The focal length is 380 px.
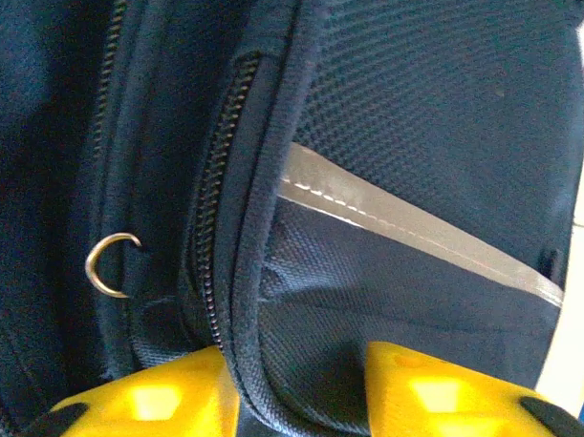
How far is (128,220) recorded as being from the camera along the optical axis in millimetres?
93

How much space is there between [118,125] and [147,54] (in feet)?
0.06

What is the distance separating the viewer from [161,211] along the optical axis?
0.306ft

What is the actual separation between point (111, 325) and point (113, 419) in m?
0.04

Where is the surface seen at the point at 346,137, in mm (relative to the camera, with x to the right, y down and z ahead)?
(12, -18, 86)

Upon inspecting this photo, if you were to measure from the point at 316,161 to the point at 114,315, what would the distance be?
0.07 m

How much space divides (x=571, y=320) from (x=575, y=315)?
13 mm

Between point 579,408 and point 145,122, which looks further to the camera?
point 579,408

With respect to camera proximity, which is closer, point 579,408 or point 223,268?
point 223,268

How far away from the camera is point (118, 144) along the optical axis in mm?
92

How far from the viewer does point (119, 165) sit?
92 millimetres

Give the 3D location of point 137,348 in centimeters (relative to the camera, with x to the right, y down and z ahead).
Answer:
(-4.1, 3.4, 9.8)

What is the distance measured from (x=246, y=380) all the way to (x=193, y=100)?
0.07 metres

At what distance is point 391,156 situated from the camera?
0.314 feet

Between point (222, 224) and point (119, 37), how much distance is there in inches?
2.11

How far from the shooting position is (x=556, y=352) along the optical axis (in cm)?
68.6

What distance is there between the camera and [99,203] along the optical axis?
9.5 cm

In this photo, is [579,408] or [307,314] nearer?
[307,314]

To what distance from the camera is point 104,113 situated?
0.09 m

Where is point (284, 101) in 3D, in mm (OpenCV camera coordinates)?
(-2, -23, 75)

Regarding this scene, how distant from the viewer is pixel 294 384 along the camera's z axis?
0.268 feet
